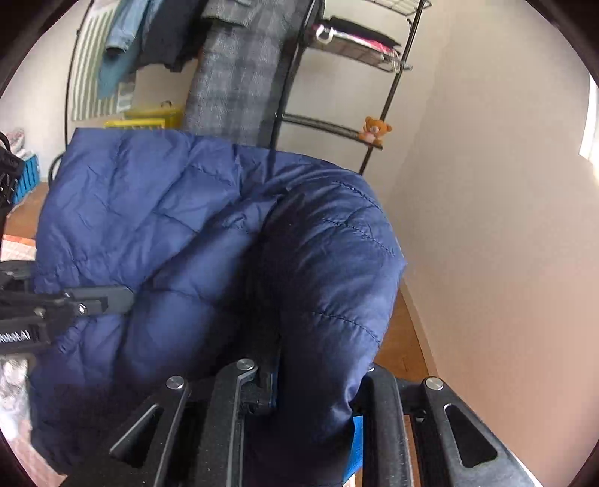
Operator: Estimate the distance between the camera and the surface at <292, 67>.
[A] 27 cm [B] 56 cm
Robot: [B]
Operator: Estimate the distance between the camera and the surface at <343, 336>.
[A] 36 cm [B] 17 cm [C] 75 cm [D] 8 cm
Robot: [D]
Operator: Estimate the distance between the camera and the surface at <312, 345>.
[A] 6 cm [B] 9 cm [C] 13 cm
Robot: [B]
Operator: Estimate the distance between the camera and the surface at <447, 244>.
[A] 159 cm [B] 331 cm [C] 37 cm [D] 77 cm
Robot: [D]
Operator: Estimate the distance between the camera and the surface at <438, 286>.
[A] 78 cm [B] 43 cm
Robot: [A]
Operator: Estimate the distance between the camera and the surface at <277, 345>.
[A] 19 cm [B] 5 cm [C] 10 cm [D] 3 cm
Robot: [C]
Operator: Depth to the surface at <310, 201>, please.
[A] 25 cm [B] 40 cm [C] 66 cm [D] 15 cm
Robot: [D]
